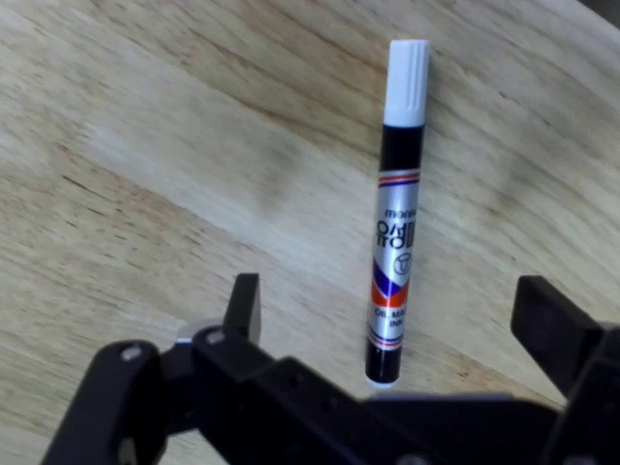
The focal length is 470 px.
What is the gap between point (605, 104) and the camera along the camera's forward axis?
0.18 metres

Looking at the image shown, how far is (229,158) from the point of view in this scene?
0.618 ft

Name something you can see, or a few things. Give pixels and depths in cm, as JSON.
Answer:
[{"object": "marker", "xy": [396, 212], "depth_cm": 18.0}, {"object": "table", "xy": [78, 128], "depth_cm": 18.5}]

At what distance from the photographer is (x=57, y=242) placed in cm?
20.5

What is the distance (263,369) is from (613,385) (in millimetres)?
67

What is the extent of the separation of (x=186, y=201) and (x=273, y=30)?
0.246ft

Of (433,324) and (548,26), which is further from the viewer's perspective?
(433,324)

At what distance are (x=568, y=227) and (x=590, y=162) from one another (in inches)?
1.07

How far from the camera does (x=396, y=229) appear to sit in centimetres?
18.3

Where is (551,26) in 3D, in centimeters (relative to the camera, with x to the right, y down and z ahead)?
(8.4, -7.1, 16.7)

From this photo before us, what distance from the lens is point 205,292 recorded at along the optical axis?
0.21m

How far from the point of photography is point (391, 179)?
175 millimetres

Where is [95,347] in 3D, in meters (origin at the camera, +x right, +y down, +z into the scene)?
(-0.104, 0.056, 0.227)

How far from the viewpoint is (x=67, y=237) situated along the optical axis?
20.4 cm

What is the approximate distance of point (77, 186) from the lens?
7.66 inches

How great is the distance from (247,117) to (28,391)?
0.601ft

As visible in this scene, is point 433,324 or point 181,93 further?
point 433,324
